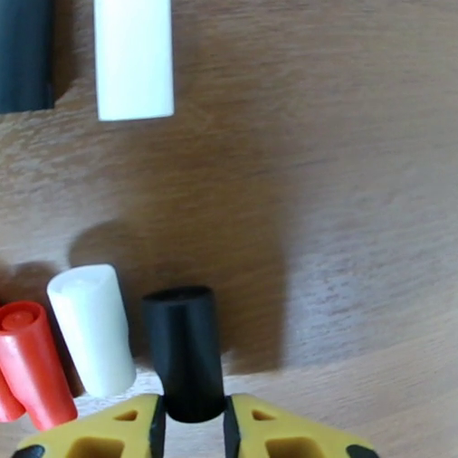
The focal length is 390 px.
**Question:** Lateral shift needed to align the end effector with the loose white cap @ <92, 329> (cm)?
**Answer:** 2.8 cm left.

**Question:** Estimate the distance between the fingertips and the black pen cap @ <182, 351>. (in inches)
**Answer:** Around 0.7 in.

